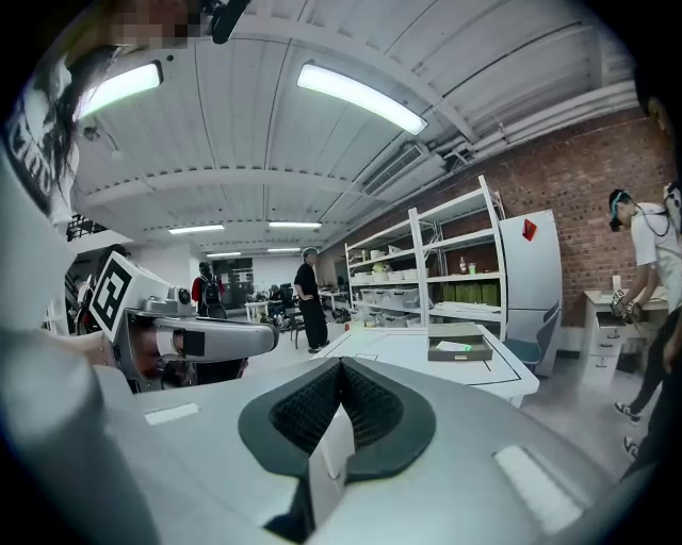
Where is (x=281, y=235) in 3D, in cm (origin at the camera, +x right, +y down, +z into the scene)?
(-185.4, -128.0, 494.4)

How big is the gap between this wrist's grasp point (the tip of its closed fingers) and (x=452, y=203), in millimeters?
2125

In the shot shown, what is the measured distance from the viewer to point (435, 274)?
246.0cm

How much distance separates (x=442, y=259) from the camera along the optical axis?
2275mm

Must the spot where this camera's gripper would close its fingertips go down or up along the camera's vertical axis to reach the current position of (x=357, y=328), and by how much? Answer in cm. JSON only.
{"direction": "down", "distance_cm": 22.1}

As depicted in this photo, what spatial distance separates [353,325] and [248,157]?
2499 millimetres

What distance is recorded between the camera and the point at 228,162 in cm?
173.3

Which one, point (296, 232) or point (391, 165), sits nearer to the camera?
point (391, 165)

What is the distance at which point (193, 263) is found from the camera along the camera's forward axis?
407.6 cm

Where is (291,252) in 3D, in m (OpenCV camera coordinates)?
(-1.623, -0.766, 5.293)

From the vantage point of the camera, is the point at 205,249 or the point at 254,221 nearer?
the point at 254,221

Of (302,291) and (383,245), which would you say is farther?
(383,245)

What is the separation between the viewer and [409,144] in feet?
4.71

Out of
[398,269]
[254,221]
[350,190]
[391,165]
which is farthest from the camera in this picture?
[254,221]

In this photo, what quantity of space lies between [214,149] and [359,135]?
1.88m

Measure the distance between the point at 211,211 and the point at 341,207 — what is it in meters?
3.02

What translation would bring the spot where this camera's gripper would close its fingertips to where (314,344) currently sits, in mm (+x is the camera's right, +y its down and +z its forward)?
(-386, 1055, 2347)

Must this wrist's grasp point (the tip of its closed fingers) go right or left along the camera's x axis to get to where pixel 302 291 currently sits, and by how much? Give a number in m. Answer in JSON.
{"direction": "left", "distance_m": 0.565}

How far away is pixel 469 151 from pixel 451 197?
73.8 centimetres

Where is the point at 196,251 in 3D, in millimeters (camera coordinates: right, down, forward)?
(-4714, -785, 4268)

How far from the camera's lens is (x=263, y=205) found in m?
3.20

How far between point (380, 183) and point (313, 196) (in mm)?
1439

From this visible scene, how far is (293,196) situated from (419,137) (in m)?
2.46

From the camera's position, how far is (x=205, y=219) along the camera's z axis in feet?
10.26

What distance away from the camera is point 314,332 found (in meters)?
2.45

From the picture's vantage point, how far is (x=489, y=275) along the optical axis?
49.78 inches

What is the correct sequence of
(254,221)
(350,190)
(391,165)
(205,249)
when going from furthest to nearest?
(205,249) > (254,221) > (350,190) > (391,165)
